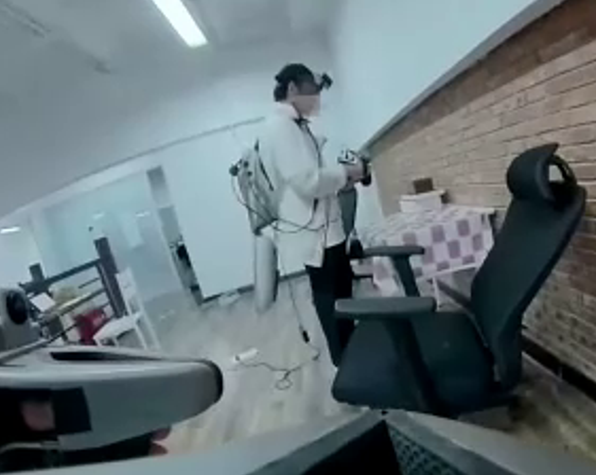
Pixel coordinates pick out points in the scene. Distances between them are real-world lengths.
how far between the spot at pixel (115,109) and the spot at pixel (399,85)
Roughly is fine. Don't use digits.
Three hundred eighty-five centimetres
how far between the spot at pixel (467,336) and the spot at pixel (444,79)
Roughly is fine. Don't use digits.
One hundred nineteen centimetres
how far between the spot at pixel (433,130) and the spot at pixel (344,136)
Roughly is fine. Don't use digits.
Two hundred twenty-one centimetres
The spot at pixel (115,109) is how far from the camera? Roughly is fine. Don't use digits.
Four hundred eight centimetres
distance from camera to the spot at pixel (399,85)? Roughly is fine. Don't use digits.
One hundred eighty-six centimetres
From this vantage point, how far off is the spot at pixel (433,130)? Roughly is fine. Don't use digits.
One hundred eighty-four centimetres
